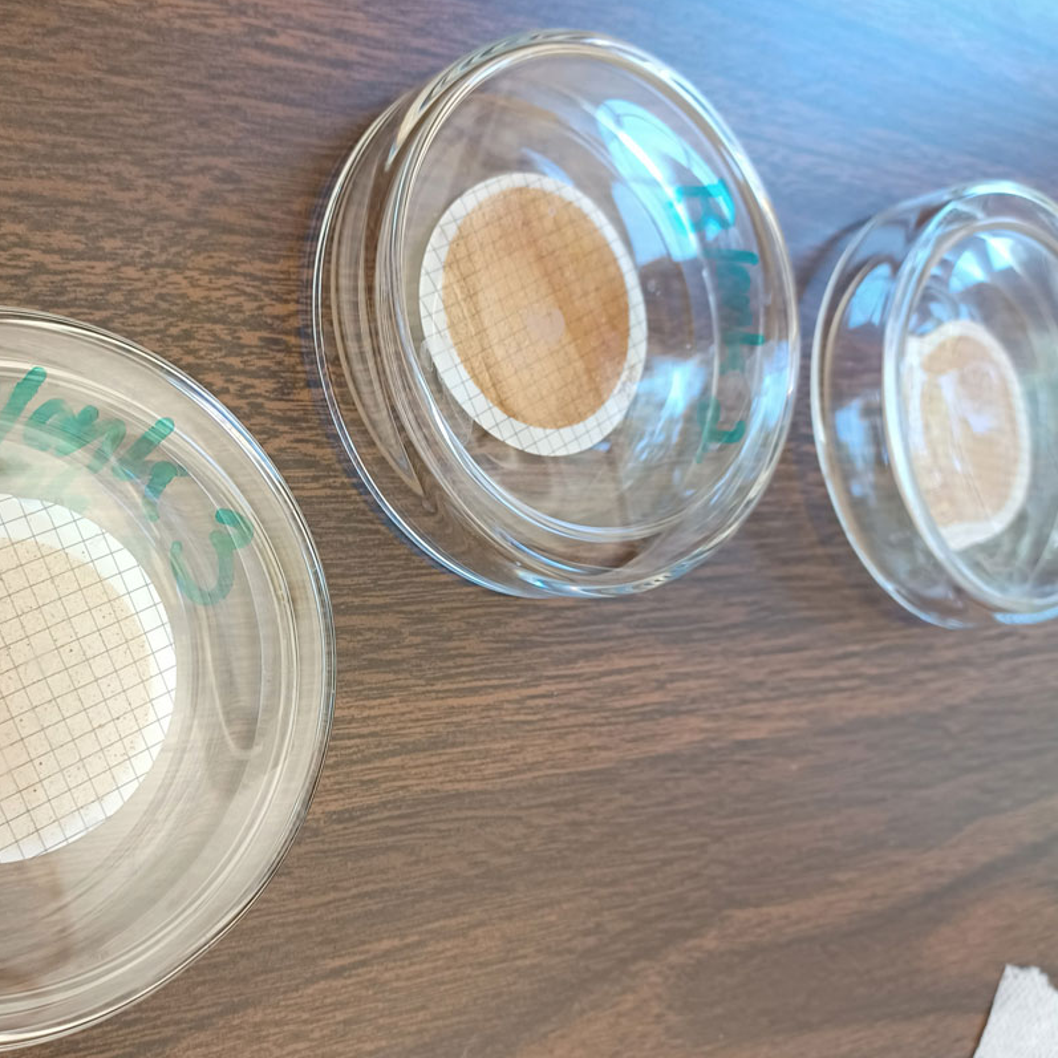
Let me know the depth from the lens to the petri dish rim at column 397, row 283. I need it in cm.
approximately 18 centimeters
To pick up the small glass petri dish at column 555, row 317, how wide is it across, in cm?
approximately 9 centimeters
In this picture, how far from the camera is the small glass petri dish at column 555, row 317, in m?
approximately 0.20 meters
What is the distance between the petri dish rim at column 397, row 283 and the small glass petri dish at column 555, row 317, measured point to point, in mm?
approximately 37 millimeters
